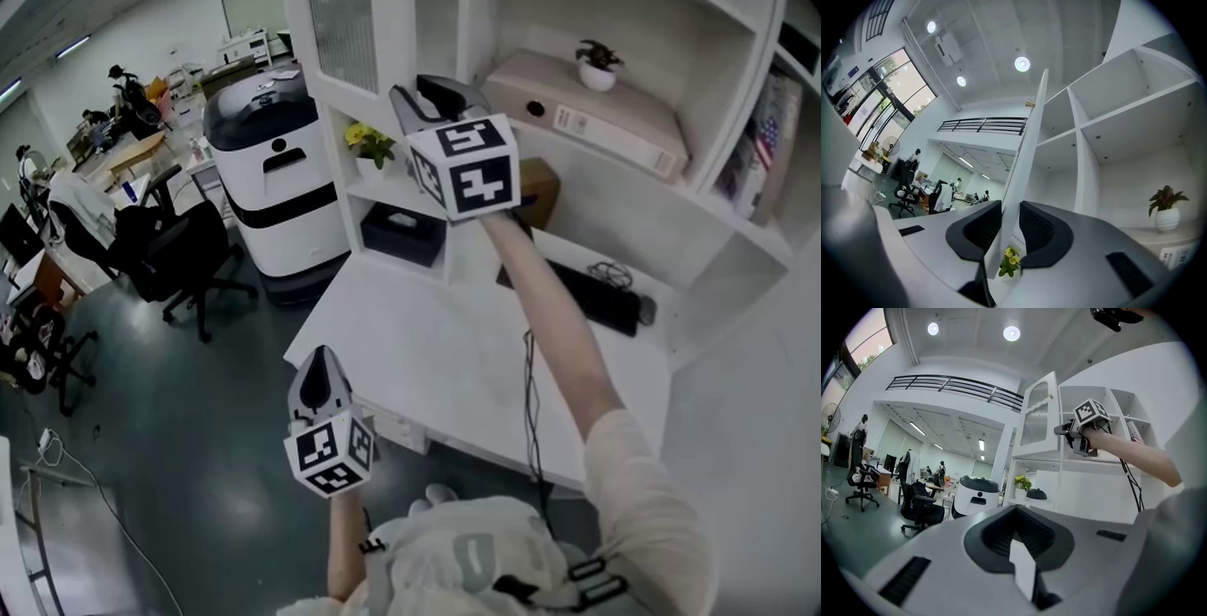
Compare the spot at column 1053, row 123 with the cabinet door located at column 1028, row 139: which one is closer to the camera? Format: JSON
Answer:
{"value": "cabinet door located at column 1028, row 139"}
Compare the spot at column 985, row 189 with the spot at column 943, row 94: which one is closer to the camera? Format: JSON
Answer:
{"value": "spot at column 943, row 94"}
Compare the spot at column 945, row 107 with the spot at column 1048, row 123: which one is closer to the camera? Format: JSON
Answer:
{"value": "spot at column 1048, row 123"}
